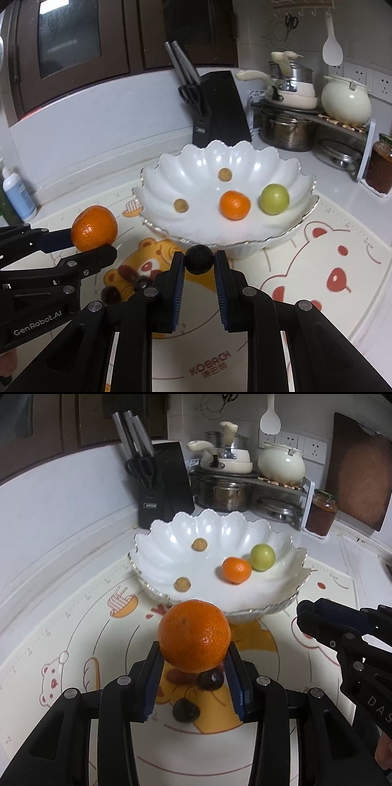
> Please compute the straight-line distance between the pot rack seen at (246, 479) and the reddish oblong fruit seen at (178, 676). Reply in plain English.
The real-world distance between the pot rack seen at (246, 479) and the reddish oblong fruit seen at (178, 676) is approximately 53.8 cm.
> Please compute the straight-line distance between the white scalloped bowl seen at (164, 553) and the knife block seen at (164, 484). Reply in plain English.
The real-world distance between the white scalloped bowl seen at (164, 553) and the knife block seen at (164, 484) is approximately 18.3 cm.
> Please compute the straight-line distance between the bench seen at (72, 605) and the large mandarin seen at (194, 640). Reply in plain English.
The real-world distance between the bench seen at (72, 605) and the large mandarin seen at (194, 640) is approximately 28.1 cm.
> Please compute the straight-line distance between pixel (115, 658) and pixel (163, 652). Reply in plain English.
The real-world distance between pixel (115, 658) and pixel (163, 652) is approximately 14.6 cm.
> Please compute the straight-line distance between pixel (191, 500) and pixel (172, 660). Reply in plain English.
The real-world distance between pixel (191, 500) and pixel (172, 660) is approximately 51.0 cm.
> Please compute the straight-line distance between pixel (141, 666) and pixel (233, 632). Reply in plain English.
The real-world distance between pixel (141, 666) and pixel (233, 632) is approximately 17.1 cm.
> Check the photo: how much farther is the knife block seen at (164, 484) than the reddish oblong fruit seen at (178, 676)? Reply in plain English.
Depth-wise, the knife block seen at (164, 484) exceeds the reddish oblong fruit seen at (178, 676) by 19.5 cm.
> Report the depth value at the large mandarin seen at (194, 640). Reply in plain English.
The distance from the camera to the large mandarin seen at (194, 640) is 9.2 cm.
